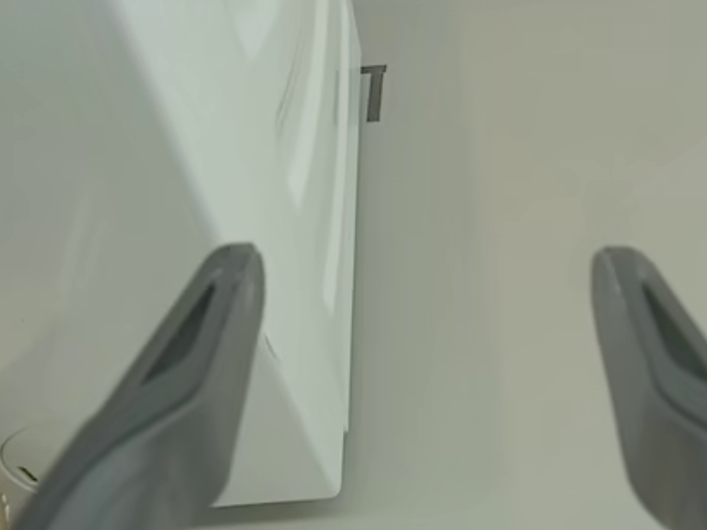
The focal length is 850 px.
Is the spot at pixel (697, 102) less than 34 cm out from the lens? no
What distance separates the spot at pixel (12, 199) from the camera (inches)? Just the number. 11.3
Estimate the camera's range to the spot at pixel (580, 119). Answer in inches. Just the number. 27.4
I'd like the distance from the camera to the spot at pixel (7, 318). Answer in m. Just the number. 0.336
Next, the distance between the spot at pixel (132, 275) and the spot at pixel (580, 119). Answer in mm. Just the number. 482
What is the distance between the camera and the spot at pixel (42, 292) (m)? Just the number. 0.323
